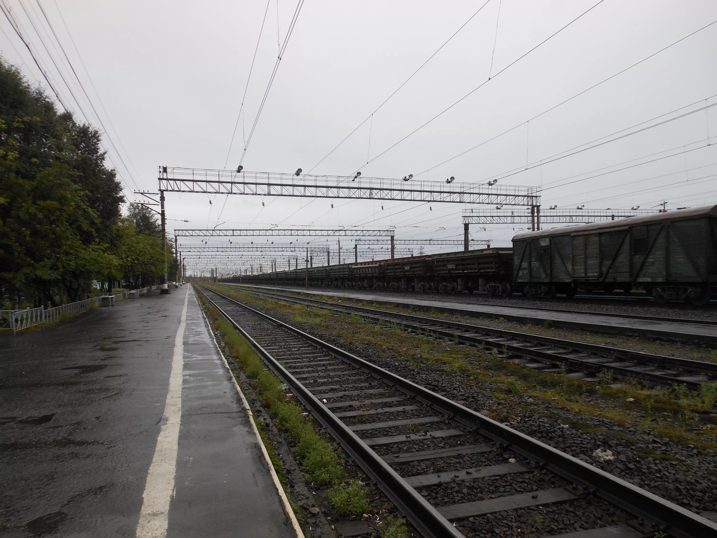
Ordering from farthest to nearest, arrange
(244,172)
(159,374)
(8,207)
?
(244,172), (8,207), (159,374)

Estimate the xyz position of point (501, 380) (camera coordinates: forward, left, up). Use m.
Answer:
(6.77, -2.29, -1.79)

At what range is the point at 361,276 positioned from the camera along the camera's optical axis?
43500 millimetres

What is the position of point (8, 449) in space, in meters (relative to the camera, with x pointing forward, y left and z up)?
(4.26, 3.53, -1.82)

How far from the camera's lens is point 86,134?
2336cm

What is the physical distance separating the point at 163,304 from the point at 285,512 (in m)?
25.9

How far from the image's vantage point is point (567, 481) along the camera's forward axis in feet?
11.6

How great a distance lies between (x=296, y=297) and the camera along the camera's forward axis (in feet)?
106

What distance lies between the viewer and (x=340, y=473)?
3805 mm

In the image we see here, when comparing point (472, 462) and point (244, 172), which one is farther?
point (244, 172)

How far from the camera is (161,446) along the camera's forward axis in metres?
4.36

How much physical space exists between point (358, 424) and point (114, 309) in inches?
868

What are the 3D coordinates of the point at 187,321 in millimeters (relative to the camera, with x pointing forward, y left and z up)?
(16984, 6884, -2093)

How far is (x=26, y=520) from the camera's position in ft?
9.78

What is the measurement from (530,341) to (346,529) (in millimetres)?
7653

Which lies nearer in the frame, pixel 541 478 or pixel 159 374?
pixel 541 478

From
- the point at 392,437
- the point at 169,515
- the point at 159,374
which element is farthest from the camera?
the point at 159,374

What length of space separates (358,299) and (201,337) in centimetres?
1402

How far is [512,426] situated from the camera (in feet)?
15.5

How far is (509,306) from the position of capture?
17594 millimetres

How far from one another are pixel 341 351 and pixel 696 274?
11.9 m

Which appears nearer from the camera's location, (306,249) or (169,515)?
(169,515)

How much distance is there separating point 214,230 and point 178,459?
45140 millimetres
